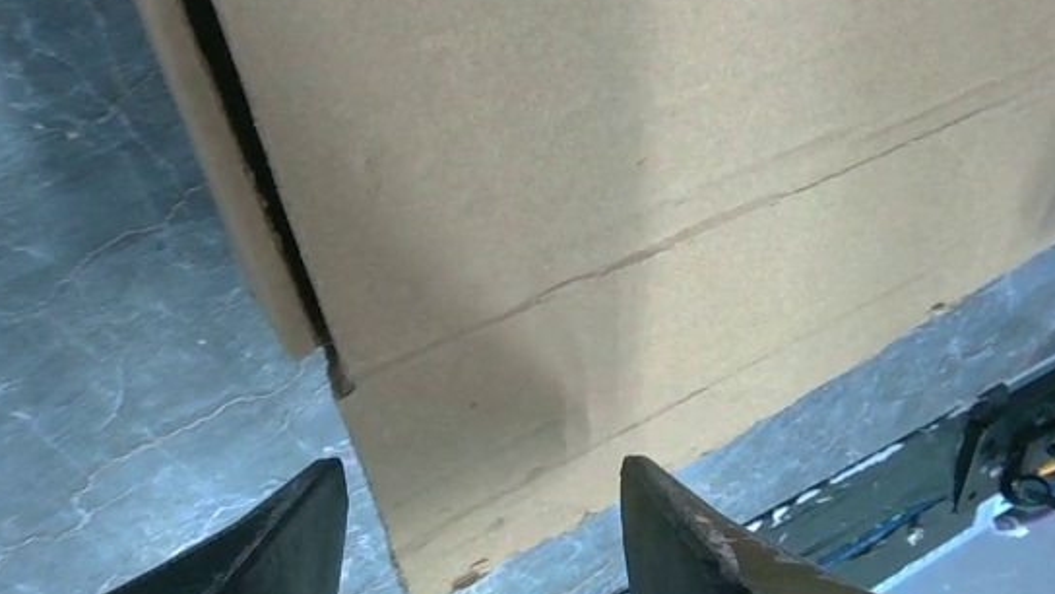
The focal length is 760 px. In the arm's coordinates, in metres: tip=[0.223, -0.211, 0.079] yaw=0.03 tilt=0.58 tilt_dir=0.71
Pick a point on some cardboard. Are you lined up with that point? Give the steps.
Cardboard: at (625, 171)
Where the gripper would land: (472, 471)
Offset right in the image ≈ 0.028 m
Offset up in the image ≈ 0.056 m
Image right, in the arm's axes = (cos(yaw), sin(yaw)) = (cos(0.03), sin(0.03)) = (1.000, 0.030)
Image up, in the arm's axes = (-sin(yaw), cos(yaw)) = (-0.030, 1.000)
Move = offset right · image right + offset up · image up = 0.028 · (1.000, 0.030) + 0.056 · (-0.030, 1.000) = (0.026, 0.057) m
Target = tip + move = (0.223, -0.211) + (0.026, 0.057) = (0.249, -0.154) m
Distance to move = √(0.026² + 0.057²) = 0.063 m
Lined up (within 0.02 m)? 0.063 ≥ 0.02, so no
